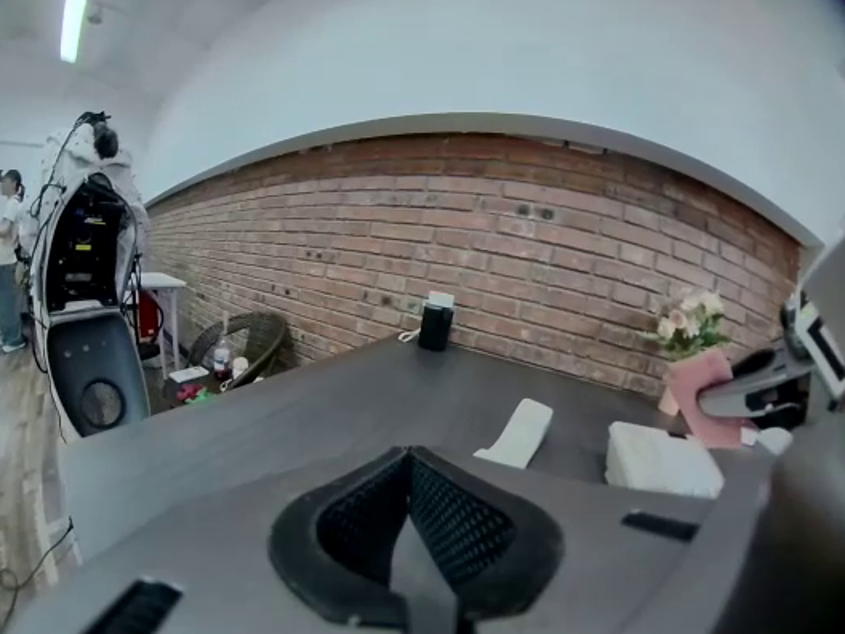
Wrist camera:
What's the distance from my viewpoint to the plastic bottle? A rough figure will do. about 91 centimetres
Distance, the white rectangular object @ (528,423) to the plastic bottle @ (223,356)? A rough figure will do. about 114 centimetres
